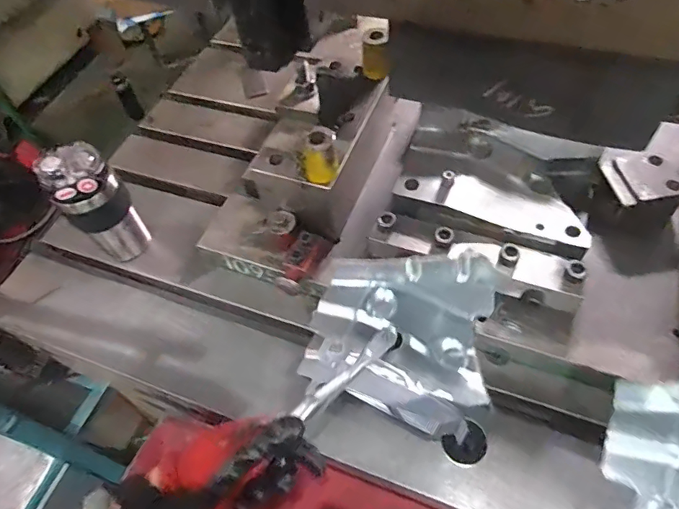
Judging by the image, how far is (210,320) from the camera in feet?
2.222

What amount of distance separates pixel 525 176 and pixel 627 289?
0.620 ft

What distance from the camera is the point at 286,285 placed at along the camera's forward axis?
605 millimetres

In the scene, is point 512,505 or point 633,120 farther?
point 512,505

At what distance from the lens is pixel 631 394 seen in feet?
1.424

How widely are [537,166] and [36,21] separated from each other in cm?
206.3

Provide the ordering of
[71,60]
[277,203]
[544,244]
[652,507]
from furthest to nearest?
[71,60] → [277,203] → [544,244] → [652,507]

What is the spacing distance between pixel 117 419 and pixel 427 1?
979 mm

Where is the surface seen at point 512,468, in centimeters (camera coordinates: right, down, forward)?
(19.2, 23.7, 53.3)

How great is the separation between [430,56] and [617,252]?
1.173ft

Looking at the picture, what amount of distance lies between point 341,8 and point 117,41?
238.6cm

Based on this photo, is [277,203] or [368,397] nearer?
[368,397]

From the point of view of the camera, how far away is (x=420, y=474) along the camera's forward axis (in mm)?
546

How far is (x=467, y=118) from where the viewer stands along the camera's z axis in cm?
63.8

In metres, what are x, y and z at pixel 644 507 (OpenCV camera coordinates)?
(0.251, 0.209, 0.398)

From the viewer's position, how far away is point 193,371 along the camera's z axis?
64.4 cm

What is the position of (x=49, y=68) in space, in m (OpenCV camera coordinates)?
(-1.235, -0.793, 2.050)

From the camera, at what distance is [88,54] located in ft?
7.307

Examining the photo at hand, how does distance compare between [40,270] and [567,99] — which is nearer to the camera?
[567,99]

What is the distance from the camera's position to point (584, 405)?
1.866ft

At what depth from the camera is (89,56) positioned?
2.227 m

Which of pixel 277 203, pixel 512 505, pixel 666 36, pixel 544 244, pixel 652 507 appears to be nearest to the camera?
pixel 666 36

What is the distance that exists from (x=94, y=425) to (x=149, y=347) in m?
0.445
